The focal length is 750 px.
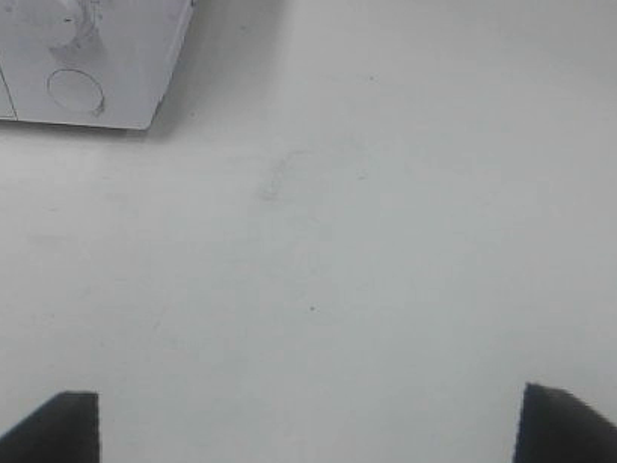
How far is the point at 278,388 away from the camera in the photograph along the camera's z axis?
40.9cm

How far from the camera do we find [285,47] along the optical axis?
0.627 metres

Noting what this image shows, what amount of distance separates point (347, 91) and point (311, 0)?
0.132m

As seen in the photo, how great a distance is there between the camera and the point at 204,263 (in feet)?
1.534

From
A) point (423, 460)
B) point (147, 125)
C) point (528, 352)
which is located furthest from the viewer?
point (147, 125)

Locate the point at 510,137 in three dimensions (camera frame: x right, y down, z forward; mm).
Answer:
(150, -69, 560)

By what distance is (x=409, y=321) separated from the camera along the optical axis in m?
0.443

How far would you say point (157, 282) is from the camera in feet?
1.495

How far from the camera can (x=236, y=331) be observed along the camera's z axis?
17.09 inches

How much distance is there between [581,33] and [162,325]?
451mm

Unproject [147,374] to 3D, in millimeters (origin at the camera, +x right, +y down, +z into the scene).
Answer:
(-89, 79, 412)

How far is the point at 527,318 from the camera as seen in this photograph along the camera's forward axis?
0.448 meters

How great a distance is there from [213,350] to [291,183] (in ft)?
0.474

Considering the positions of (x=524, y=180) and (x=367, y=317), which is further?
(x=524, y=180)

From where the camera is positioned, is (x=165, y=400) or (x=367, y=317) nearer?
(x=165, y=400)

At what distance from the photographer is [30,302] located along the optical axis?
443 mm

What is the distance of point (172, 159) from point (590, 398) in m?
0.311

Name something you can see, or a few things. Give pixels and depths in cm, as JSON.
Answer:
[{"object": "microwave", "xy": [128, 50], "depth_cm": 47.8}]
